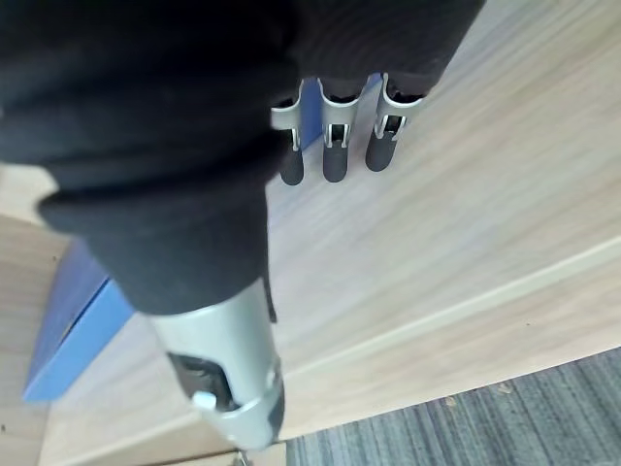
[INFO] the point at (x=564, y=142) depth: 10.2cm
[INFO] spatial distance the point at (x=15, y=430) to the point at (x=92, y=422): 13.6cm
[INFO] the point at (x=433, y=64) camera distance: 6.8cm
[INFO] dist the point at (x=376, y=322) to the point at (x=433, y=64): 9.0cm
[INFO] the point at (x=15, y=430) observed depth: 34.7cm
[INFO] foreground pick, the point at (x=52, y=395) vs the point at (x=92, y=422): the point at (x=92, y=422)
